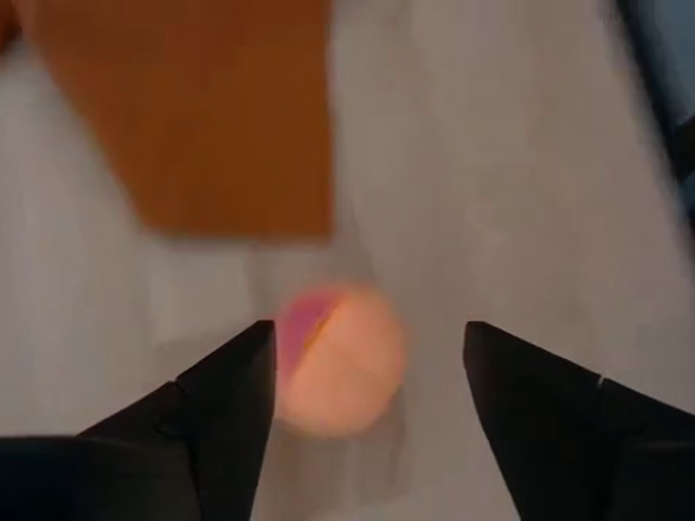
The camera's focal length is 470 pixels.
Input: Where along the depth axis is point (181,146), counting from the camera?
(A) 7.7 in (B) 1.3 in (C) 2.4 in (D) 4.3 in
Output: A
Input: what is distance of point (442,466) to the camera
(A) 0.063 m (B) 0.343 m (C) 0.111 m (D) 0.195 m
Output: D
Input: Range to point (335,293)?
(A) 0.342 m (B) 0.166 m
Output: B
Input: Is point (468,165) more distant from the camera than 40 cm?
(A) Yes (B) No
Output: B
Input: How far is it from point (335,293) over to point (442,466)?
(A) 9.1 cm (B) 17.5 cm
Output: A
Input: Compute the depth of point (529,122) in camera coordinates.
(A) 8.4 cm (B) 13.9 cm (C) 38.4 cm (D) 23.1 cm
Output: D
